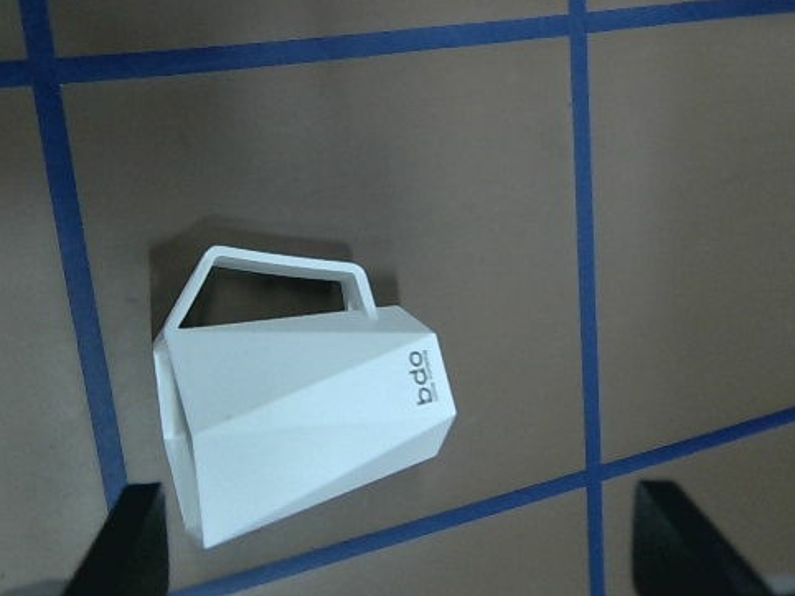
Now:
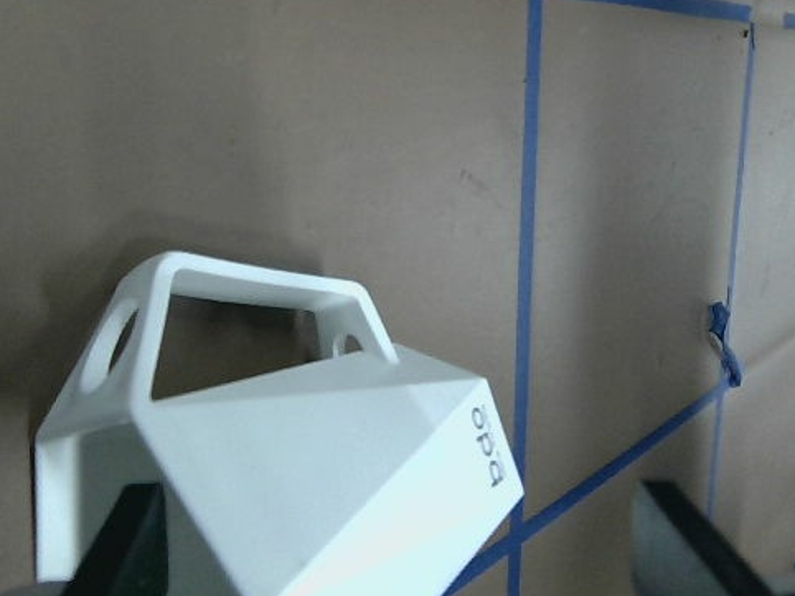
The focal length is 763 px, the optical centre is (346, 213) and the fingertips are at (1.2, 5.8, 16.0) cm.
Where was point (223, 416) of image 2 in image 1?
[217, 339]
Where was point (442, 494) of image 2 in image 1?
[361, 401]
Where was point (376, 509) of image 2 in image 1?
[297, 400]
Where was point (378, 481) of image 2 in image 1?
[304, 385]
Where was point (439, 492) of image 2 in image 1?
[358, 400]
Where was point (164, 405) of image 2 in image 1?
[185, 331]
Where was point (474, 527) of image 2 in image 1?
[397, 429]
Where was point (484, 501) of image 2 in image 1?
[408, 412]
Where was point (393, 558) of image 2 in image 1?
[308, 429]
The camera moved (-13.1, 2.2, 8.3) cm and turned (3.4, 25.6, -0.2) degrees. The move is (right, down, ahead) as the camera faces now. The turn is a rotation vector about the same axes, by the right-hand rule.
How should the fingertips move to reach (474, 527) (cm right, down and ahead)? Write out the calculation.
Same point in image 1: (397, 429)
Lens distortion: small
Without the rotation = (397, 429) rotated by (-3.4, -25.6, 0.2) degrees = (38, 498)
Disparity in x = 38 - 474 = -436 px
Pixels from centre = 38 - 346 = -308 px
Depth = (focal length * move right - pixels from centre * move ahead) / disparity = (763 * (-13.1) - (-308) * 8.3) / (-436) = (-9995.3 - (-2556.4)) / (-436) = -7438.9 / (-436) = 17.1 cm
Right of the camera = (x - centre x) * depth / focal length = (474 - 346) * 17.1 / 763 = 2.9 cm
Down from the camera = (y - centre y) * depth / focal length = (527 - 213) * 17.1 / 763 = 7.0 cm
Offset = (right, down, depth) - fingertips = (2.9, 7.0, 17.1) - (1.2, 5.8, 16.0) = (1.7, 1.2, 1.1) cm
Would closing now pinch that exact spot? maybe
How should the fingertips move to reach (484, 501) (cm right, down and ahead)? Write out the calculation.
Same point in image 1: (408, 412)
Lens distortion: small
Without the rotation = (408, 412) rotated by (-3.4, -25.6, 0.2) degrees = (51, 477)
Disparity in x = 51 - 484 = -433 px
Pixels from centre = 51 - 346 = -295 px
Depth = (focal length * move right - pixels from centre * move ahead) / disparity = (763 * (-13.1) - (-295) * 8.3) / (-433) = (-9995.3 - (-2448.5)) / (-433) = -7546.8 / (-433) = 17.4 cm
Right of the camera = (x - centre x) * depth / focal length = (484 - 346) * 17.4 / 763 = 3.1 cm
Down from the camera = (y - centre y) * depth / focal length = (501 - 213) * 17.4 / 763 = 6.6 cm
Offset = (right, down, depth) - fingertips = (3.1, 6.6, 17.4) - (1.2, 5.8, 16.0) = (1.9, 0.8, 1.4) cm
Would closing now pinch that exact spot? maybe
